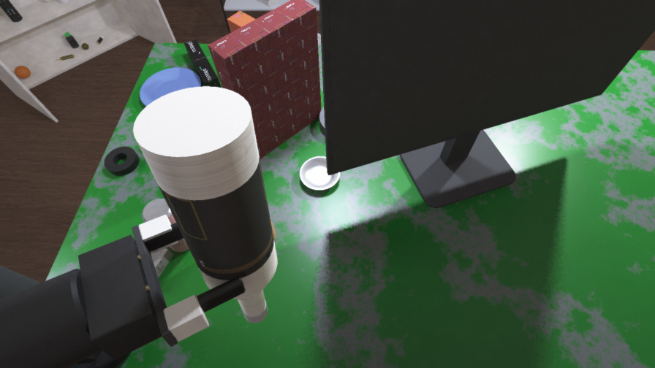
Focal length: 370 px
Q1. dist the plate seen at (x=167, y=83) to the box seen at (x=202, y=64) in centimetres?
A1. 11.2

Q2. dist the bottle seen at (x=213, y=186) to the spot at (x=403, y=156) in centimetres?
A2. 65.9

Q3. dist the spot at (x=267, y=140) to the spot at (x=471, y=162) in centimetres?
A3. 46.3

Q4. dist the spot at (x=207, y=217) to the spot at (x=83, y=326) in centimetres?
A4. 13.1

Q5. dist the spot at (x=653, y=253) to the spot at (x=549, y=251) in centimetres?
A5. 20.0

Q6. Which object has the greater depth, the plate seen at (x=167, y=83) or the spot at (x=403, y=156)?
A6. plate seen at (x=167, y=83)

